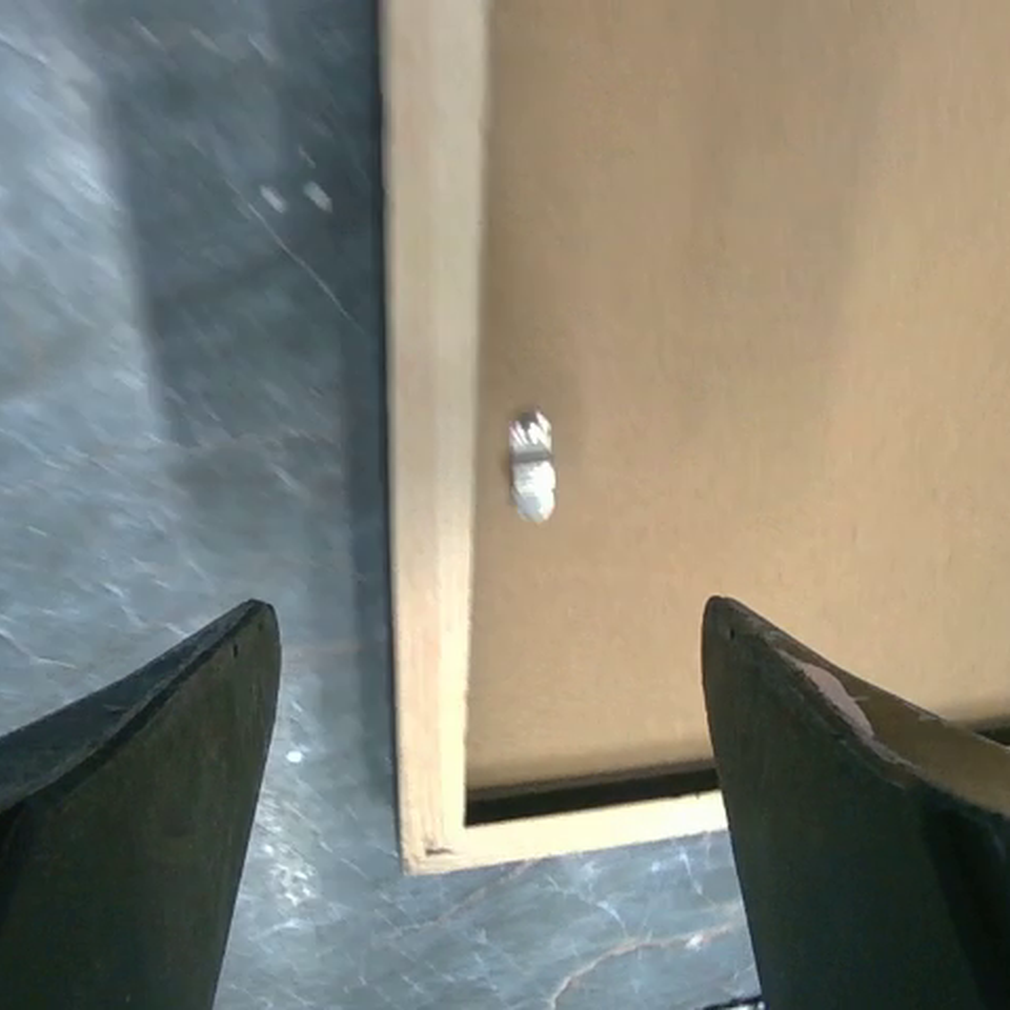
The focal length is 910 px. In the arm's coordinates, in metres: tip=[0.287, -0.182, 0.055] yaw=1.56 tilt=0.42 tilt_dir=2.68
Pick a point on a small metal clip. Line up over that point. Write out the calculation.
Small metal clip: at (531, 432)
Where the gripper would land: (452, 513)
Gap right in the picture ≈ 0.018 m
Gap up in the picture ≈ 0.012 m
Picture right, in the arm's axes = (cos(yaw), sin(yaw)) = (cos(1.56), sin(1.56)) = (0.011, 1.000)
Picture up, in the arm's axes = (-sin(yaw), cos(yaw)) = (-1.000, 0.011)
Move = gap right × picture right + gap up × picture up = 0.018 × (0.011, 1.000) + 0.012 × (-1.000, 0.011) = (-0.012, 0.018) m
New position = tip + move = (0.287, -0.182) + (-0.012, 0.018) = (0.275, -0.164) m
Distance to move = √((-0.012)² + 0.018²) = 0.022 m
Already lined up (within 0.02 m)? 0.022 ≥ 0.02, so no
